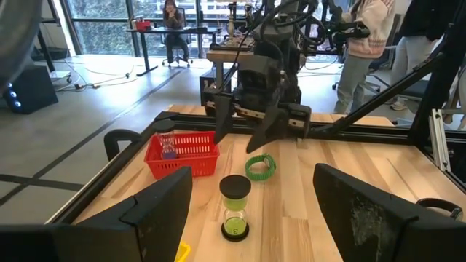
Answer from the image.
how far is the yellow basket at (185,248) off the gripper line vertically in the hand cam
Answer:
down 7.4 inches
Say how far the tool tip is from the top cap at (235,183).
Answer:
9.7 inches
Which way is the yellow basket from the gripper, left or right?
Answer:
left
Please estimate how far the yellow basket lies ahead of the gripper tips along its pointing axis.
Answer:
5.4 inches
